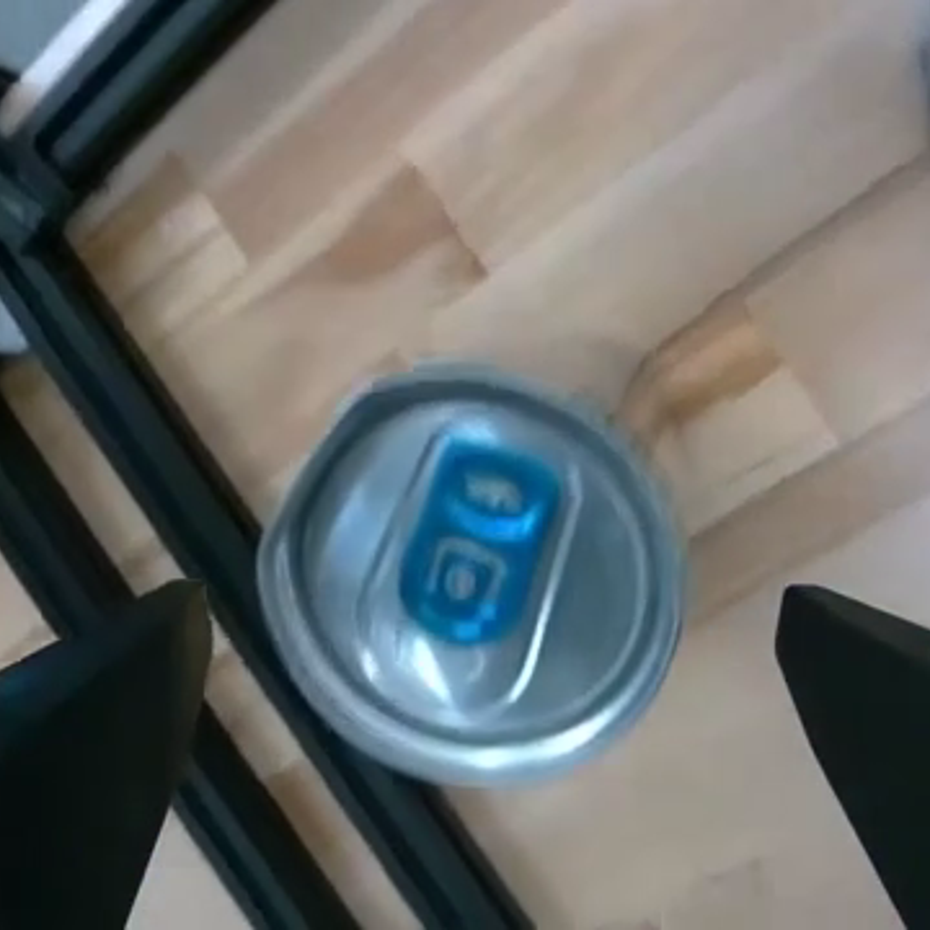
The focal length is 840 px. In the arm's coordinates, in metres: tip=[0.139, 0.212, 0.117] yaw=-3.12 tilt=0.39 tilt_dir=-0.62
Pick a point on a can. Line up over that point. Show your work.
Can: at (474, 572)
Where the gripper would land: (497, 618)
Gap right in the image ≈ -0.001 m
Gap up in the image ≈ 0.009 m
Image right, in the arm's axes = (cos(yaw), sin(yaw)) = (cos(-3.12), sin(-3.12)) = (-1.000, -0.022)
Image up, in the arm's axes = (-sin(yaw), cos(yaw)) = (0.022, -1.000)
Move = gap right * image right + gap up * image up = -0.001 * (-1.000, -0.022) + 0.009 * (0.022, -1.000) = (0.001, -0.009) m
Target = tip + move = (0.139, 0.212) + (0.001, -0.009) = (0.140, 0.203) m
Length of the move = sqrt(0.001^2 + (-0.009)^2) = 0.009 m
Lined up to begin with (within 0.02 m)? 0.009 < 0.02, so yes
